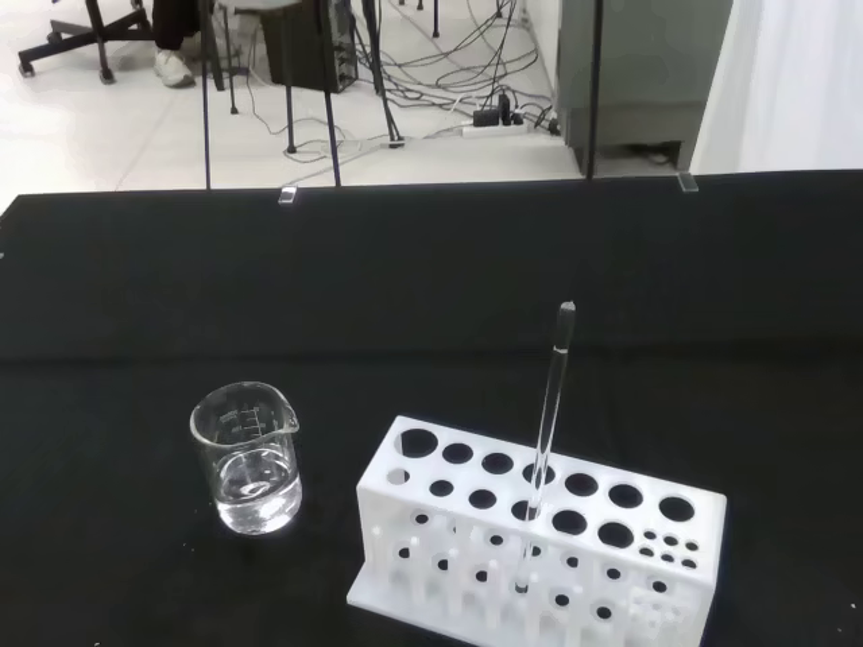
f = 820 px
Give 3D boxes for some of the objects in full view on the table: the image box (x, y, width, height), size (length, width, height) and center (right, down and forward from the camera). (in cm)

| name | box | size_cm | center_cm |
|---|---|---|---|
| glass beaker | [190, 381, 112, 154] | [6.8, 6.8, 9.8] | [-13.5, 10.4, 62.0] |

